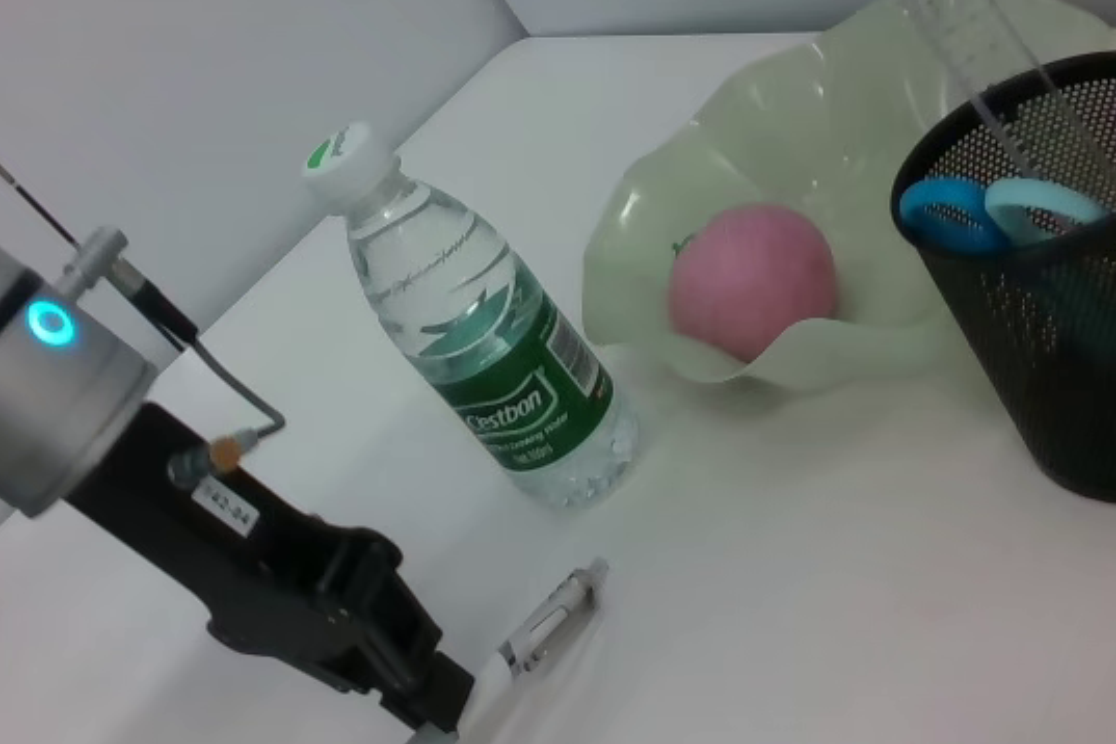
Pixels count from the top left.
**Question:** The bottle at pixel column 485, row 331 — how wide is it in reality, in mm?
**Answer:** 59 mm

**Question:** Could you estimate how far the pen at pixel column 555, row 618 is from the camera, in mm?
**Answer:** 459 mm

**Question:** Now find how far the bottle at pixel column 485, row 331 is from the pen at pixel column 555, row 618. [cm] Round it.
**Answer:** 11 cm

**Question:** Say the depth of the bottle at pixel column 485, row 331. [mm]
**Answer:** 470 mm

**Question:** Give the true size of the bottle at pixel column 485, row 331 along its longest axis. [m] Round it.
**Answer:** 0.18 m

